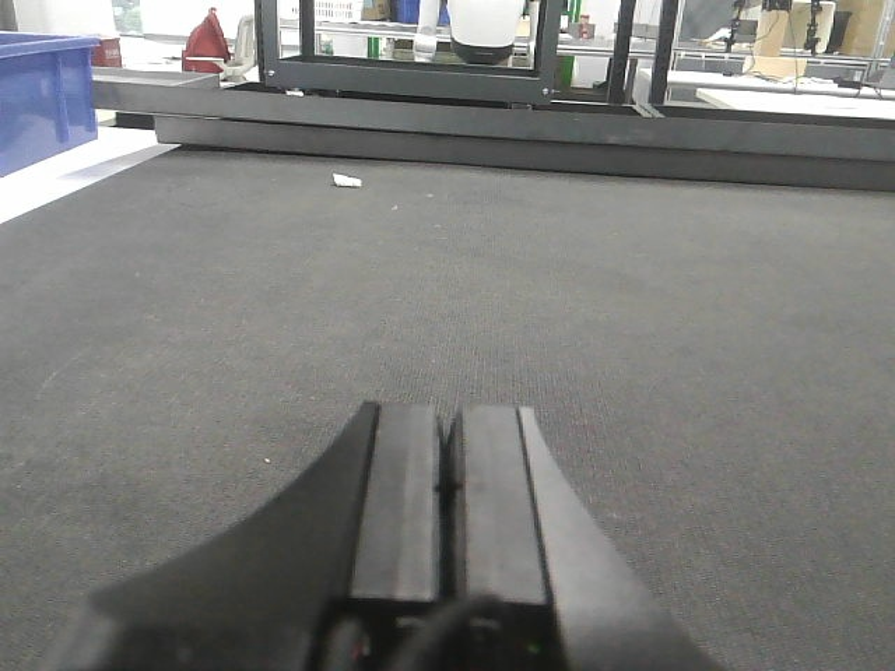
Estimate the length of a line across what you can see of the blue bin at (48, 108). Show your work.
Actual span ≈ 14.8 cm
Opposite edges: (48, 35), (48, 157)
Span in the image = 157 − 35 = 122 px
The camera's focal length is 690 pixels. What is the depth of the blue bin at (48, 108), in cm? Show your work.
Depth = focal length × actual span ÷ span in the image = 690 × 14.8 ÷ 122 = 83.7 cm
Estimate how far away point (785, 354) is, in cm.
48.2
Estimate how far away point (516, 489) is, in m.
0.093
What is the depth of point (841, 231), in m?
0.761
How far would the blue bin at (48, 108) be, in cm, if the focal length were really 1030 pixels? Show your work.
Depth = focal length × actual span ÷ span in the image = 1030 × 14.8 ÷ 122 = 125.0 cm
